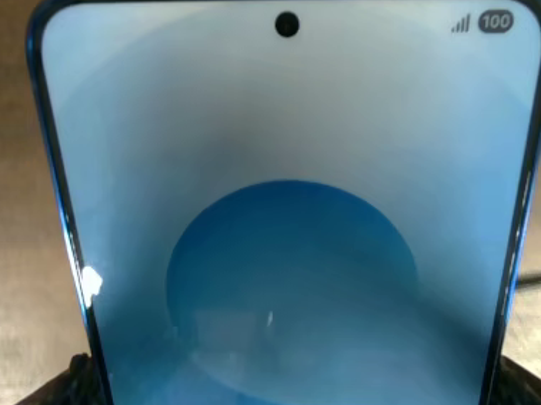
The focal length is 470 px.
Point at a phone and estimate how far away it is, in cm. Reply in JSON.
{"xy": [293, 124], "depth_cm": 7.3}
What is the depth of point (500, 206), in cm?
7.7
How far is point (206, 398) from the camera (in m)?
0.092
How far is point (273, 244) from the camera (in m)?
0.080
